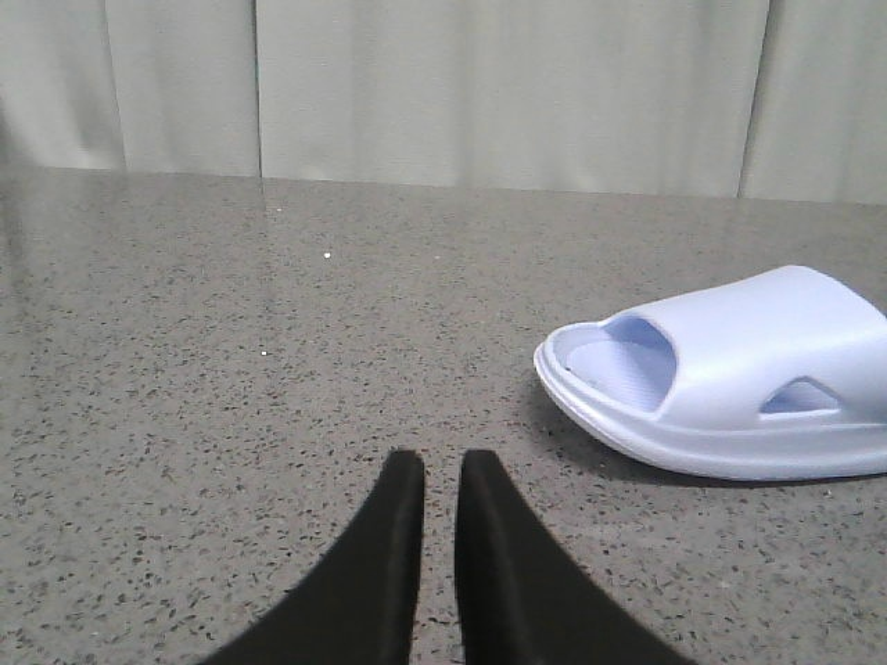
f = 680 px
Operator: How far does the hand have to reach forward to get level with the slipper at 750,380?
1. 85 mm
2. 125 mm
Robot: 2.
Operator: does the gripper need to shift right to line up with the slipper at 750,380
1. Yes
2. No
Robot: 1.
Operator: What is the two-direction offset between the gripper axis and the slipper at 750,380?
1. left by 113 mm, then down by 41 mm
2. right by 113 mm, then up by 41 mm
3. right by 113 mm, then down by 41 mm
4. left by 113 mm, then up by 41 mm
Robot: 3.
